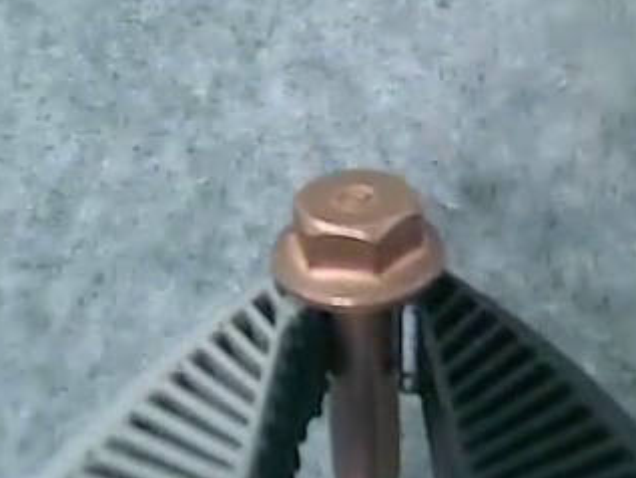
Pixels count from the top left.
Input: the depth at the spot at pixel (428, 350) (mm)? Number only.
Output: 106
Input: the depth at the copper bolt at (364, 388) (mm)? Number only.
Output: 114
Input: the depth at the spot at pixel (532, 97) (mm)? Number only.
Output: 176
Input: the depth at the spot at pixel (87, 145) (mm)? Number only.
Output: 178
Input: the depth at the spot at pixel (364, 217) (mm)? Number only.
Output: 110
Input: the depth at the spot at pixel (544, 470) (mm)? Number only.
Output: 90
